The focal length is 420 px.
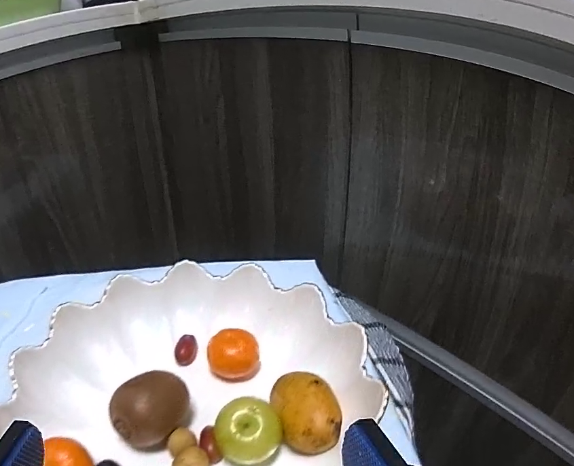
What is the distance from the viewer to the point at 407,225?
1.452 feet

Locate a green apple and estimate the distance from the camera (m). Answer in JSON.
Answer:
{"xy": [246, 429], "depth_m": 0.258}

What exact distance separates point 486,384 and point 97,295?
18.55 inches

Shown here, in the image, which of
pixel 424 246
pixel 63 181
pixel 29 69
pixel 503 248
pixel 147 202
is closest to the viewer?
pixel 503 248

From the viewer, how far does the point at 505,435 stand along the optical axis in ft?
1.358

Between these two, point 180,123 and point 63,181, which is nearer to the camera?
point 63,181

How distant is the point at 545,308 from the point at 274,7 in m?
0.413

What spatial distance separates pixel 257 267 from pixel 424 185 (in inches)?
7.46

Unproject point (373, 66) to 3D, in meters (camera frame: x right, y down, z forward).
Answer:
(0.093, -0.169, 0.398)

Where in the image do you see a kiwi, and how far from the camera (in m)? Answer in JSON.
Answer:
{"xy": [150, 407], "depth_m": 0.262}

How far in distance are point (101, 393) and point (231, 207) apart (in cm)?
37.9

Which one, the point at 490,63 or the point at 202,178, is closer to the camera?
the point at 490,63

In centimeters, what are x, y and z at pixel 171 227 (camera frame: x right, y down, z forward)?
(-22.3, -1.3, 79.7)

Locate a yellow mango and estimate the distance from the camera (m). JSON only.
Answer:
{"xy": [305, 411], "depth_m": 0.272}

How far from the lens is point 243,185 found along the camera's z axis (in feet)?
1.997

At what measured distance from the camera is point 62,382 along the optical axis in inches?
11.86

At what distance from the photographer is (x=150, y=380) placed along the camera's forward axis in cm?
27.8

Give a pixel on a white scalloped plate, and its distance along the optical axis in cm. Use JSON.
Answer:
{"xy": [119, 315], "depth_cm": 36.0}

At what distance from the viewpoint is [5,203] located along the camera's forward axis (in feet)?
1.731

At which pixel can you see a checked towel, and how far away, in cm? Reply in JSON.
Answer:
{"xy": [385, 355], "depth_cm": 38.7}

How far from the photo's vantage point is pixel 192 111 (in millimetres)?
620

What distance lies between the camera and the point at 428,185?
1.335 feet
